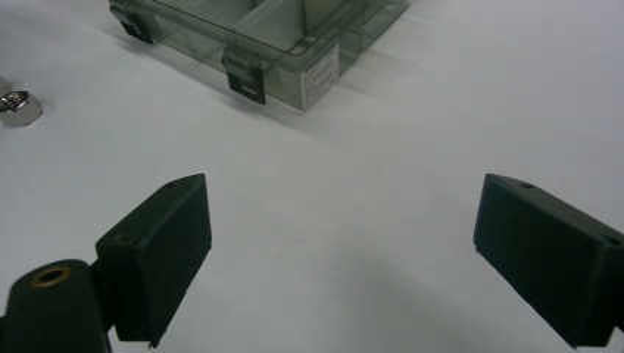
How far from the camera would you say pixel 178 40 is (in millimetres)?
222

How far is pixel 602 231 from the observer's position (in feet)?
0.203

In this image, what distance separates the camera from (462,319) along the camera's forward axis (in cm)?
12.9

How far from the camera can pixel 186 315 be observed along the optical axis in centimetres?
13.6

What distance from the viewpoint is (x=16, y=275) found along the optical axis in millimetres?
150

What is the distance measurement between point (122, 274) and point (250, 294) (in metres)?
0.083

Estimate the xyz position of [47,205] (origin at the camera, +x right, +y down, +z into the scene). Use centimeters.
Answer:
(-14.2, 1.6, 17.1)

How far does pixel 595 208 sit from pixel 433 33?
152 mm

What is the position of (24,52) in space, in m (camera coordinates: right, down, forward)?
(-0.228, -0.098, 0.252)

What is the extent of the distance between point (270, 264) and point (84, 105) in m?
0.173

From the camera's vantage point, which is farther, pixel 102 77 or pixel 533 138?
pixel 102 77

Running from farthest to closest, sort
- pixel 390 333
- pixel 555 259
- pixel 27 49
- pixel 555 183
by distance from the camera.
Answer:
pixel 27 49 → pixel 555 183 → pixel 390 333 → pixel 555 259

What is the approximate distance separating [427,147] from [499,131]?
43 mm

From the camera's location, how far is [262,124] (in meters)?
0.194

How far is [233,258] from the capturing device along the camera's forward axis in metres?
0.149

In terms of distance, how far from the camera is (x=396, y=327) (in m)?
0.129

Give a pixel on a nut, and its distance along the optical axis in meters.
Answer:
[18, 105], 0.200 meters

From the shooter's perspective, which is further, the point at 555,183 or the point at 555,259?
the point at 555,183
